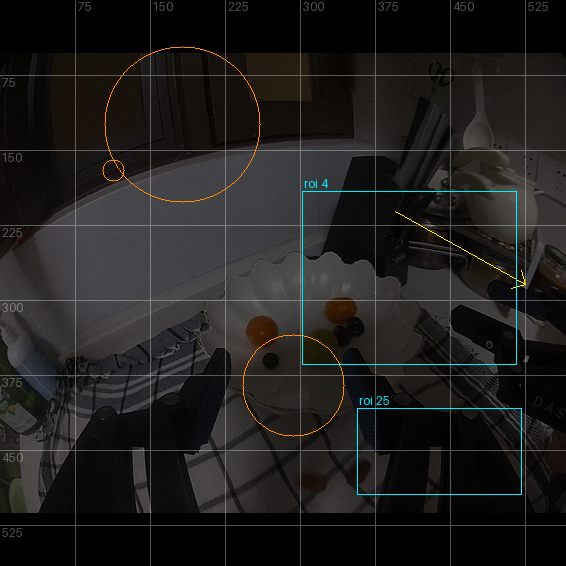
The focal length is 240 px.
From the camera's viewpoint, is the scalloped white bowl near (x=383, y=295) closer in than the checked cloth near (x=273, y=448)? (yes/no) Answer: No.
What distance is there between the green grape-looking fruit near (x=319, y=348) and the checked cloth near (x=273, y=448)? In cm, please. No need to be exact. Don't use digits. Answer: Thirteen centimetres.
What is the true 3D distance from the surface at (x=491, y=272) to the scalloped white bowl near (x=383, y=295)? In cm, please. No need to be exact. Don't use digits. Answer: Twenty-six centimetres.
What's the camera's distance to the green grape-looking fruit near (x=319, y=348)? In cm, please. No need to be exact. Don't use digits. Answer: Twenty-eight centimetres.
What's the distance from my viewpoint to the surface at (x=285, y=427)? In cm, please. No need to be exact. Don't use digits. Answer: Twenty-four centimetres.
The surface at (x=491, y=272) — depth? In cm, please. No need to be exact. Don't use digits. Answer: Thirty-four centimetres.
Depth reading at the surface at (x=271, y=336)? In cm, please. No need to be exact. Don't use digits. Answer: Thirty-two centimetres.
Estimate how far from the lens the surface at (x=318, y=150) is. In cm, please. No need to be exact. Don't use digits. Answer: Forty-one centimetres.
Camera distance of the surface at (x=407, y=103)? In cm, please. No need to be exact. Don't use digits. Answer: Forty-one centimetres.
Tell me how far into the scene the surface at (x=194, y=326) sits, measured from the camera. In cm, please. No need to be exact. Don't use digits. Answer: Thirty-seven centimetres.
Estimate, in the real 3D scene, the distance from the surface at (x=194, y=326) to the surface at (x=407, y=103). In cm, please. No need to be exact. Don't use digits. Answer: Sixty-eight centimetres.
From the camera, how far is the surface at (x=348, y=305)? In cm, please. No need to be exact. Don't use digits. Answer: Thirty-three centimetres.
